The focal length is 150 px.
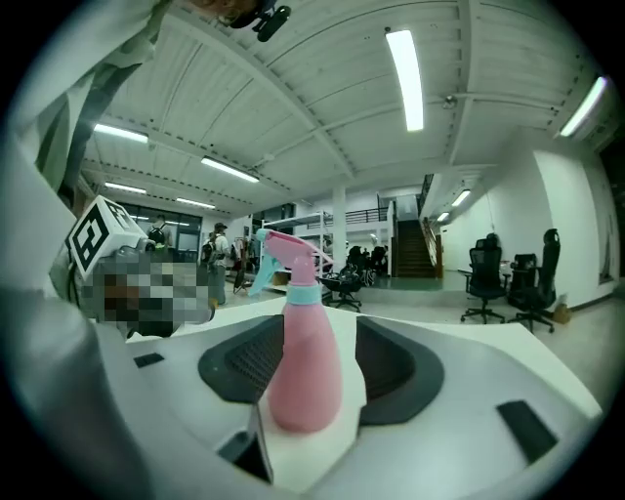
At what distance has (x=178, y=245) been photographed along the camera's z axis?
4163 mm

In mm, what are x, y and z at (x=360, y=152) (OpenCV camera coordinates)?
(859, -1803, 2484)

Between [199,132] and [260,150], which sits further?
[260,150]

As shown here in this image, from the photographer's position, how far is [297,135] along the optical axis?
2.085m

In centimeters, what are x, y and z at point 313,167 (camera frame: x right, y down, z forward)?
(-4.1, -176.0, 303.5)

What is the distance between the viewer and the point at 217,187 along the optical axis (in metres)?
3.598

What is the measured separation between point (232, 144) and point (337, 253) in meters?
3.011

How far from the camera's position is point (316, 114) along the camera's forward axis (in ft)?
5.508

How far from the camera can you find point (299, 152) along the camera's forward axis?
2.543 meters

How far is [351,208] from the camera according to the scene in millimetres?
7944

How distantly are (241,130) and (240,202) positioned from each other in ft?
10.419

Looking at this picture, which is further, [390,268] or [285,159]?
[390,268]

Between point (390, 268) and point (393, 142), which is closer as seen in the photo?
point (393, 142)

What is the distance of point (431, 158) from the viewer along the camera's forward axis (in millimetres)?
2285

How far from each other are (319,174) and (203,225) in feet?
15.271

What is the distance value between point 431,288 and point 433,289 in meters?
0.075

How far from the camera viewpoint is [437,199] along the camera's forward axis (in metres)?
3.885
